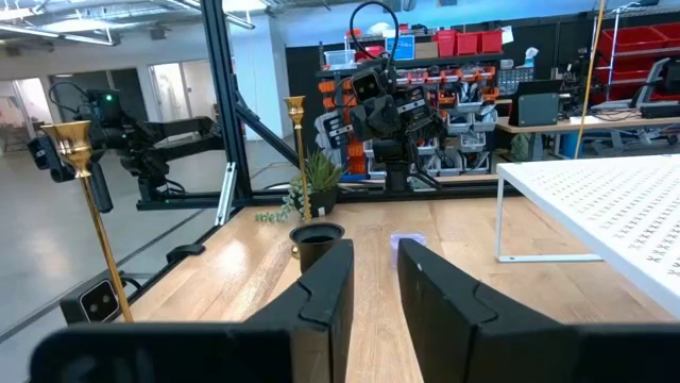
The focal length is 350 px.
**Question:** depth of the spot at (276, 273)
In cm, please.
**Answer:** 49.5 centimeters

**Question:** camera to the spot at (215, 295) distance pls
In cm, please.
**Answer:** 45.4 centimeters

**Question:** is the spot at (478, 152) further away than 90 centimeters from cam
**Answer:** yep

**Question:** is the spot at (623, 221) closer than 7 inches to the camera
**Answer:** nope

